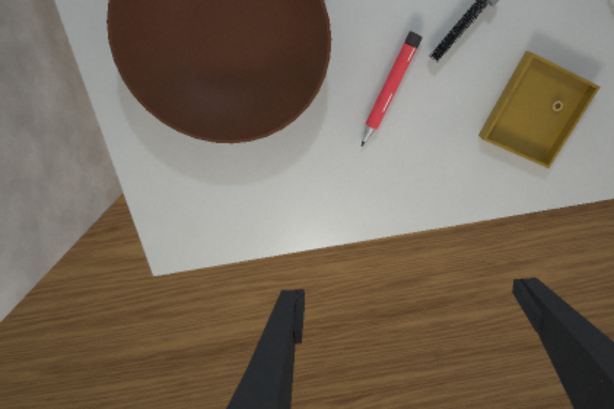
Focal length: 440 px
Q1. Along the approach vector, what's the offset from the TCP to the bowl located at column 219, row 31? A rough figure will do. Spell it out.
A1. two hundred ninety-six millimetres

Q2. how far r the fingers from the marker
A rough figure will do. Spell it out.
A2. two hundred ninety-four millimetres

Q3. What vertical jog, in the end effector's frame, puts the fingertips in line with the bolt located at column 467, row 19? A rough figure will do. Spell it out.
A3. up sixty-five millimetres

